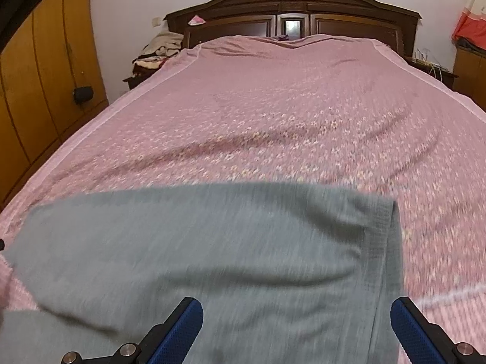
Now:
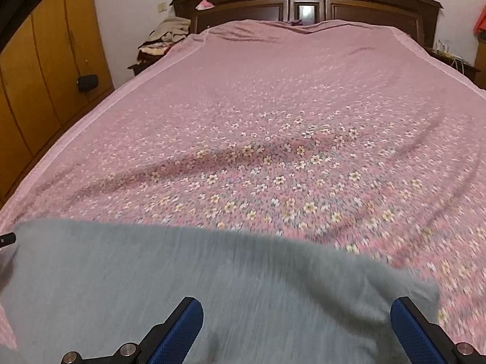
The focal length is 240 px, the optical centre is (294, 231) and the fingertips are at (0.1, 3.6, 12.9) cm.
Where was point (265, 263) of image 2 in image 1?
[275, 199]
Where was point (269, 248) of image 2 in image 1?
[279, 189]
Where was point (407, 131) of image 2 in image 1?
[375, 122]
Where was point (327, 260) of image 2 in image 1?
[320, 190]
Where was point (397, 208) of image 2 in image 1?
[367, 170]
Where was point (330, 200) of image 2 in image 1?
[319, 165]
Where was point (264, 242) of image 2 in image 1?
[275, 186]
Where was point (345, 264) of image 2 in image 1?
[330, 190]
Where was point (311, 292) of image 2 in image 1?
[309, 214]
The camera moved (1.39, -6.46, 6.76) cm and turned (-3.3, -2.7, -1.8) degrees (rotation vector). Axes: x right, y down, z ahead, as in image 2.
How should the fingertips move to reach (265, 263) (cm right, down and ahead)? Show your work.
In image 1: (275, 199)
Lens distortion: small
Without the rotation = (275, 199) rotated by (3.3, 2.7, 1.8) degrees = (287, 184)
Parallax in y = 184 - 263 = -79 px
Pixels from centre = 184 - 231 = -47 px
Depth = (focal length * move down - pixels from centre * move ahead) / parallax = (240 * (-6.46) - (-47) * 6.76) / (-79) = (-1550.4 - (-317.72)) / (-79) = -1232.68 / (-79) = 15.6 cm
Right of the camera = (x - centre x) * depth / focal length = (265 - 294) * 15.6 / 240 = -1.9 cm
Down from the camera = (y - centre y) * depth / focal length = (263 - 231) * 15.6 / 240 = 2.1 cm
From the fingertips = (right, down, depth) - fingertips = (-1.9, 2.1, 15.6) - (0.1, 3.6, 12.9) = (-2.0, -1.5, 2.7) cm
Would the fingertips close on that exact spot? no
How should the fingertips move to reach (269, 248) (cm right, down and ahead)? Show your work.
In image 1: (279, 189)
Lens distortion: small
Without the rotation = (279, 189) rotated by (3.3, 2.7, 1.8) degrees = (292, 174)
Parallax in y = 174 - 248 = -74 px
Pixels from centre = 174 - 231 = -57 px
Depth = (focal length * move down - pixels from centre * move ahead) / parallax = (240 * (-6.46) - (-57) * 6.76) / (-74) = (-1550.4 - (-385.32)) / (-74) = -1165.08 / (-74) = 15.7 cm
Right of the camera = (x - centre x) * depth / focal length = (269 - 294) * 15.7 / 240 = -1.6 cm
Down from the camera = (y - centre y) * depth / focal length = (248 - 231) * 15.7 / 240 = 1.1 cm
From the fingertips = (right, down, depth) - fingertips = (-1.6, 1.1, 15.7) - (0.1, 3.6, 12.9) = (-1.7, -2.5, 2.8) cm
Would the fingertips close on that exact spot? no
